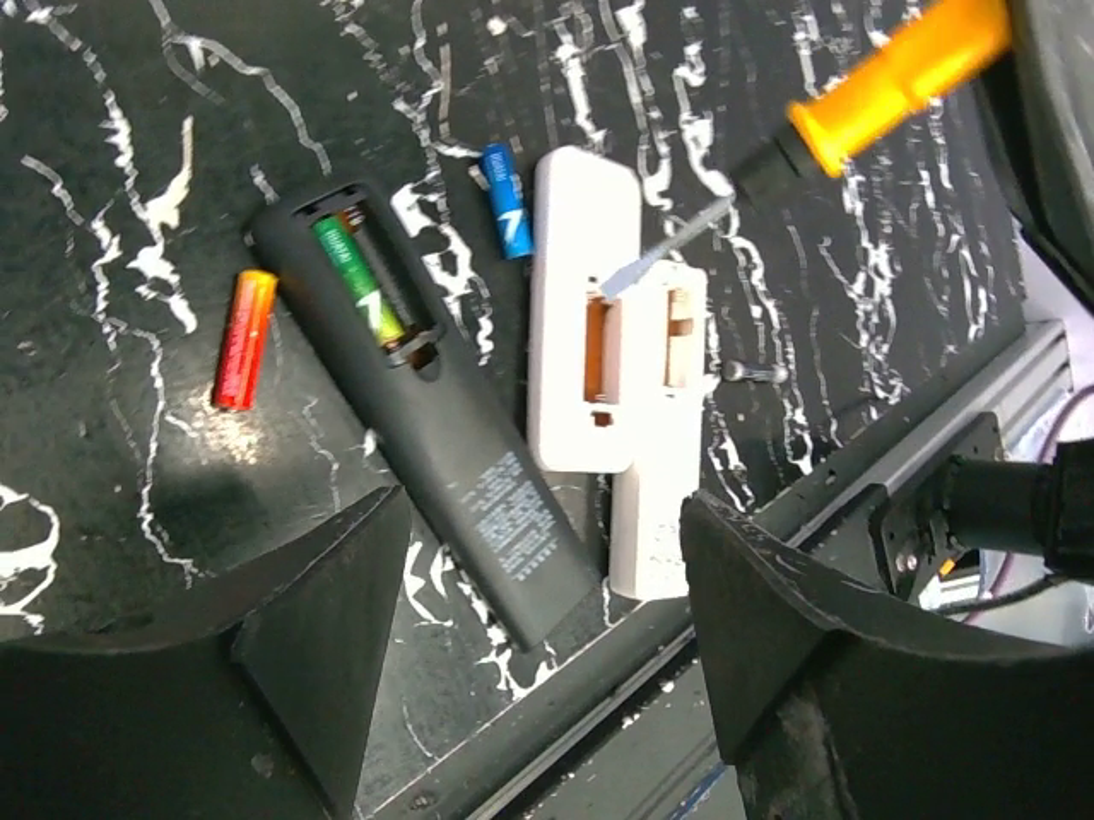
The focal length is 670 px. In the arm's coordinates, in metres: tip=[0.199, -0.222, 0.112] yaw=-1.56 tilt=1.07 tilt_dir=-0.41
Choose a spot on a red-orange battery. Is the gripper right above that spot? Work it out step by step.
Red-orange battery: at (243, 339)
Going straight down, the gripper lands at: (365, 484)
Offset right in the picture ≈ -0.045 m
Offset up in the picture ≈ 0.044 m
Picture right, in the arm's axes = (cos(yaw), sin(yaw)) = (cos(-1.56), sin(-1.56)) = (0.011, -1.000)
Picture up, in the arm's axes = (-sin(yaw), cos(yaw)) = (1.000, 0.011)
Move = offset right × picture right + offset up × picture up = -0.045 × (0.011, -1.000) + 0.044 × (1.000, 0.011) = (0.044, 0.045) m
New position = tip + move = (0.199, -0.222) + (0.044, 0.045) = (0.243, -0.177) m
Length of the move = √(0.044² + 0.045²) = 0.063 m
Lined up (within 0.02 m)? 0.063 ≥ 0.02, so no
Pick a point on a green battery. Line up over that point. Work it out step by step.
Green battery: at (364, 286)
Going straight down, the gripper lands at: (365, 484)
Offset right in the picture ≈ -0.011 m
Offset up in the picture ≈ 0.063 m
Picture right, in the arm's axes = (cos(yaw), sin(yaw)) = (cos(-1.56), sin(-1.56)) = (0.011, -1.000)
Picture up, in the arm's axes = (-sin(yaw), cos(yaw)) = (1.000, 0.011)
Move = offset right × picture right + offset up × picture up = -0.011 × (0.011, -1.000) + 0.063 × (1.000, 0.011) = (0.063, 0.012) m
New position = tip + move = (0.199, -0.222) + (0.063, 0.012) = (0.262, -0.210) m
Length of the move = √(0.063² + 0.012²) = 0.064 m
Lined up before the move (within 0.02 m)? 0.064 ≥ 0.02, so no
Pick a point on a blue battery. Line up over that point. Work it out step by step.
Blue battery: at (503, 178)
Going straight down, the gripper lands at: (365, 484)
Offset right in the picture ≈ 0.046 m
Offset up in the picture ≈ 0.118 m
Picture right, in the arm's axes = (cos(yaw), sin(yaw)) = (cos(-1.56), sin(-1.56)) = (0.011, -1.000)
Picture up, in the arm's axes = (-sin(yaw), cos(yaw)) = (1.000, 0.011)
Move = offset right × picture right + offset up × picture up = 0.046 × (0.011, -1.000) + 0.118 × (1.000, 0.011) = (0.119, -0.045) m
New position = tip + move = (0.199, -0.222) + (0.119, -0.045) = (0.318, -0.267) m
Length of the move = √(0.119² + (-0.045)²) = 0.127 m
Lined up before the move (within 0.02 m)? 0.127 ≥ 0.02, so no
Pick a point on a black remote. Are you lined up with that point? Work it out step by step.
Black remote: at (448, 458)
Going straight down, the gripper lands at: (365, 484)
Offset right in the picture ≈ 0.022 m
Offset up in the picture ≈ 0.009 m
Picture right, in the arm's axes = (cos(yaw), sin(yaw)) = (cos(-1.56), sin(-1.56)) = (0.011, -1.000)
Picture up, in the arm's axes = (-sin(yaw), cos(yaw)) = (1.000, 0.011)
Move = offset right × picture right + offset up × picture up = 0.022 × (0.011, -1.000) + 0.009 × (1.000, 0.011) = (0.009, -0.022) m
New position = tip + move = (0.199, -0.222) + (0.009, -0.022) = (0.208, -0.244) m
Length of the move = √(0.009² + (-0.022)²) = 0.024 m
Lined up (within 0.02 m)? 0.024 ≥ 0.02, so no
